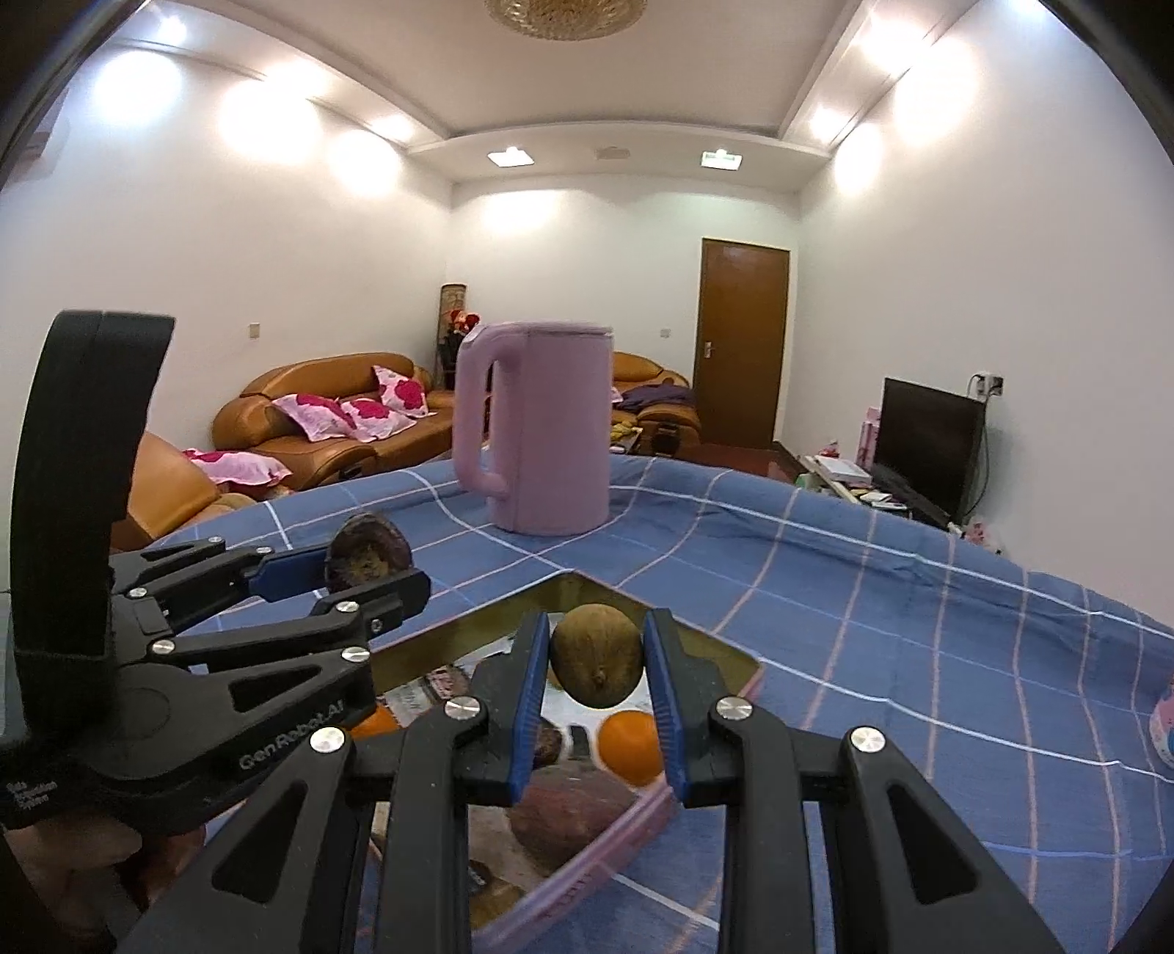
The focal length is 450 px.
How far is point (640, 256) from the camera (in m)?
3.880
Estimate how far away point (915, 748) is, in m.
0.191
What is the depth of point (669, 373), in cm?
393.0
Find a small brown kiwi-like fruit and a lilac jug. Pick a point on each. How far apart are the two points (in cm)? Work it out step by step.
Small brown kiwi-like fruit: pixel (596, 650), depth ≈ 11.1 cm
Lilac jug: pixel (544, 481), depth ≈ 44.7 cm
Offset across the image ≈ 7.8 cm
Depth offset = 44.7 − 11.1 = 33.6 cm
Distance = √(offset across the image² + depth offset²) = √(7.8² + 33.6²) = 34.5 cm
